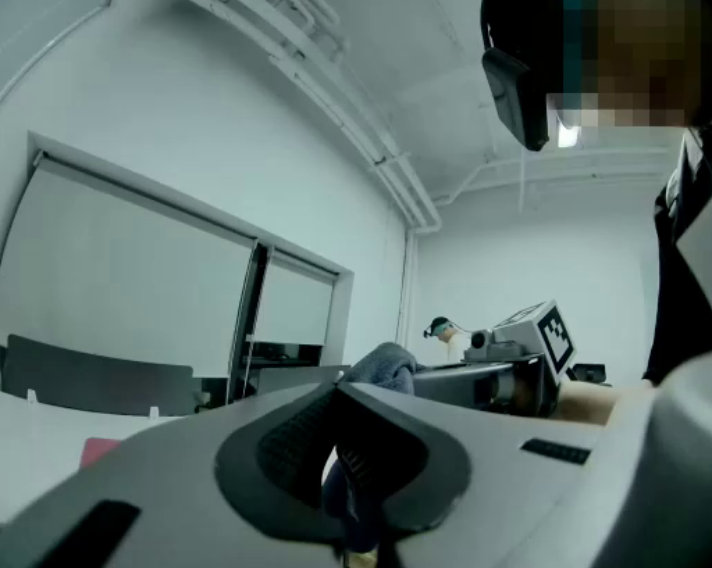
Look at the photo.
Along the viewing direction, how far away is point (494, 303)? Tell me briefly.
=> Roughly 6.1 feet from the viewpoint.
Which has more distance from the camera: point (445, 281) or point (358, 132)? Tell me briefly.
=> point (445, 281)
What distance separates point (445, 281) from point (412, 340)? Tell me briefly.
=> ~2.3 feet
